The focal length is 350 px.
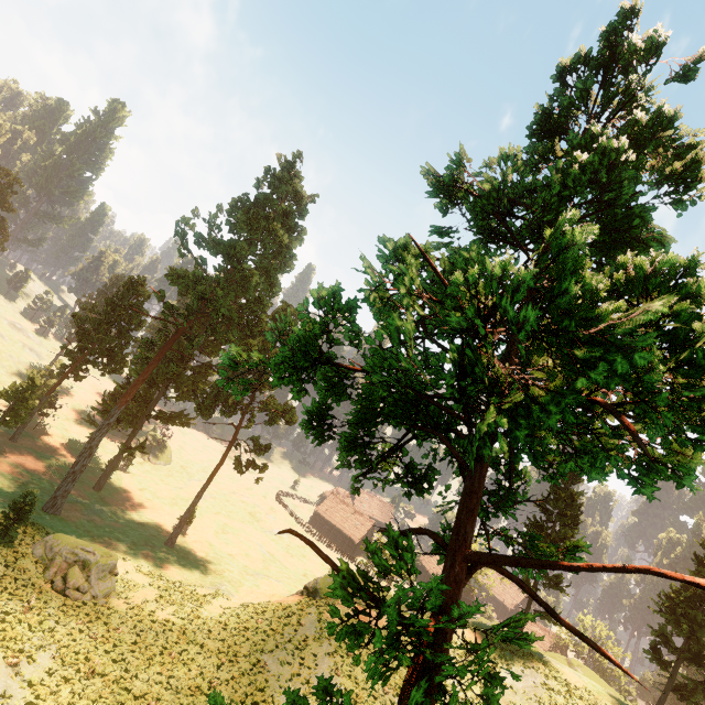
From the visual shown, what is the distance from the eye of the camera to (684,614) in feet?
85.1

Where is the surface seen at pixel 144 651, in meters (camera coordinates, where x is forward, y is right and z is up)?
(20.08, -11.83, -17.04)

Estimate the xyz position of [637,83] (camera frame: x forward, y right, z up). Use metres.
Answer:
(7.71, 6.23, 5.89)

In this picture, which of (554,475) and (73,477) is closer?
(554,475)

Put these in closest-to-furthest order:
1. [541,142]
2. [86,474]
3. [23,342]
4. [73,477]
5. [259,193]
[541,142], [73,477], [259,193], [86,474], [23,342]

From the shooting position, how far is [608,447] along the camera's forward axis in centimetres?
544

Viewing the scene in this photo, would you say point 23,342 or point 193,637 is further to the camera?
point 23,342

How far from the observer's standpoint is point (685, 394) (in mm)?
2941

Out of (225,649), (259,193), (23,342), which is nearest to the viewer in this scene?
(225,649)

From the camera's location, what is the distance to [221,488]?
68.2m

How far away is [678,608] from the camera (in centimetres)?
2681

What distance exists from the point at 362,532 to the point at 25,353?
3082 inches

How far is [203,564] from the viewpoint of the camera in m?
38.1

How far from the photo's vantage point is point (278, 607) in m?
27.2

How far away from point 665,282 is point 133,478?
64921 mm

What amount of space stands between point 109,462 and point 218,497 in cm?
2175

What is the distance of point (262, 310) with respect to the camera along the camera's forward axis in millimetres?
39812

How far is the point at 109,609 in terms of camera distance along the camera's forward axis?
23.1 meters

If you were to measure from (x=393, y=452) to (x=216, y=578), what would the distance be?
3698 cm

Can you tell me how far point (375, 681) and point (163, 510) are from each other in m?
55.2

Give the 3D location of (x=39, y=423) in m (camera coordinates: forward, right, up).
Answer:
(51.25, -45.56, -10.33)

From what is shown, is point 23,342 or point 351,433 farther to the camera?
point 23,342

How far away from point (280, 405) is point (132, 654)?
82.4 ft
